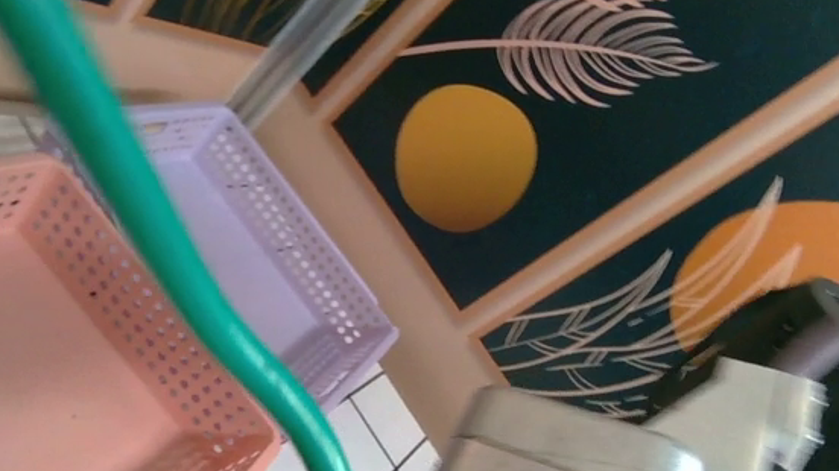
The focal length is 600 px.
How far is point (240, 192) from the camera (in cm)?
71.8
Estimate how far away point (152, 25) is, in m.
0.63
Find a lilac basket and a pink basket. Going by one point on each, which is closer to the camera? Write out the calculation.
Lilac basket: at (271, 257), depth ≈ 72.6 cm
Pink basket: at (63, 430), depth ≈ 43.7 cm
Comparison: 43.7 < 72.6
Closer: pink basket
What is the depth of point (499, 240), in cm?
74.2
